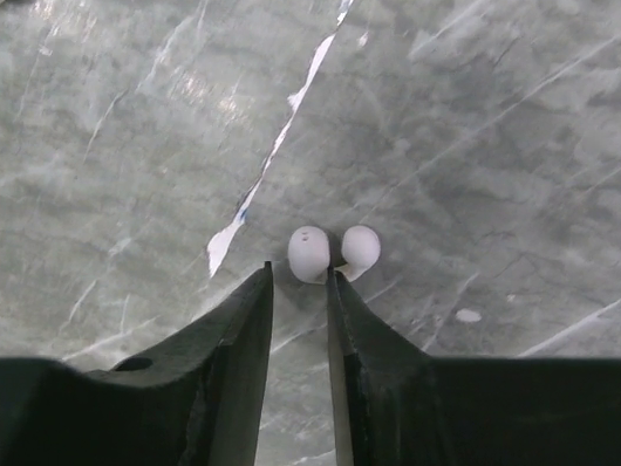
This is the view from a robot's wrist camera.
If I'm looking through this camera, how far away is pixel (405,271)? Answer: 153 mm
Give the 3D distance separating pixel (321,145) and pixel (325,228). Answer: 27 mm
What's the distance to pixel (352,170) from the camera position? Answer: 140 mm
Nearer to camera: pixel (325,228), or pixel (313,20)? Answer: pixel (313,20)
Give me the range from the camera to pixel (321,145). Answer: 137 mm
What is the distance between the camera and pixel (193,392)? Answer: 76 mm
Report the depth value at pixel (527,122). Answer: 129 mm
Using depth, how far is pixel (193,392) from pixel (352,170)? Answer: 84 mm
